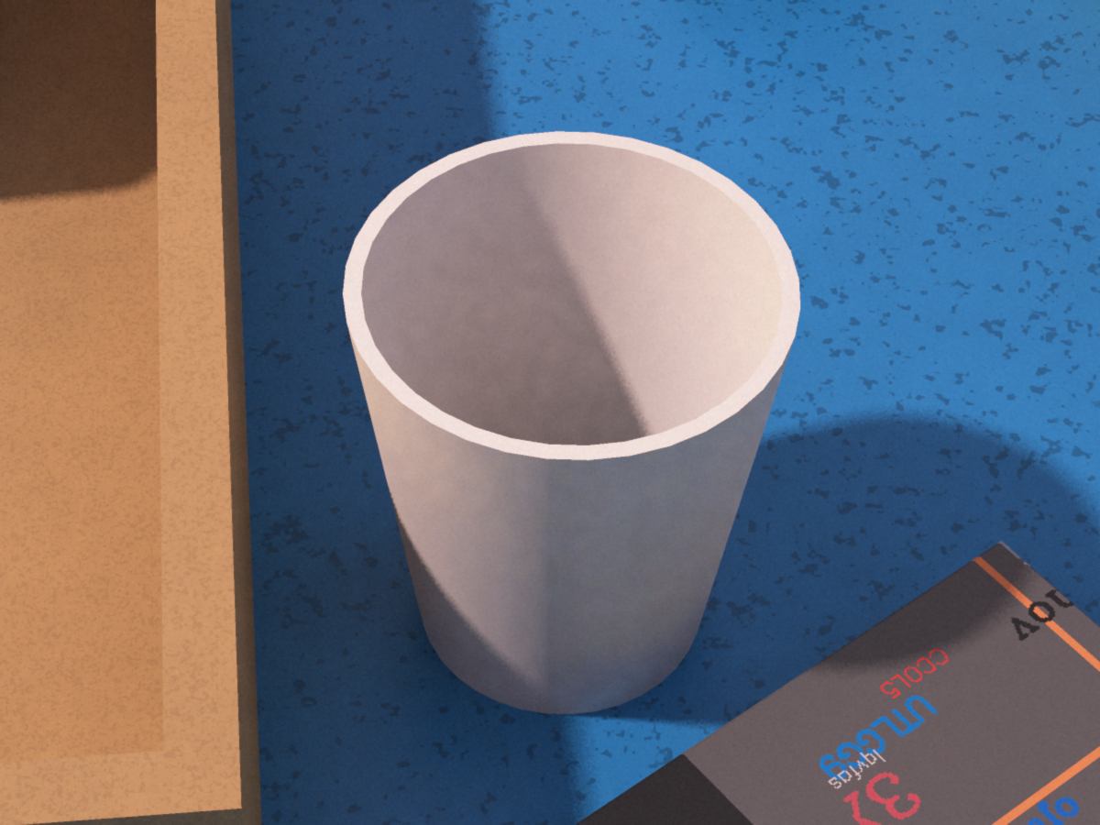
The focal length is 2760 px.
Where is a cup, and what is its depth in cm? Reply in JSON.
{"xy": [570, 350], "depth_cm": 51.2}
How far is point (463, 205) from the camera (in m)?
0.48
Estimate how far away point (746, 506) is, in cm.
53.8
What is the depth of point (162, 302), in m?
0.47
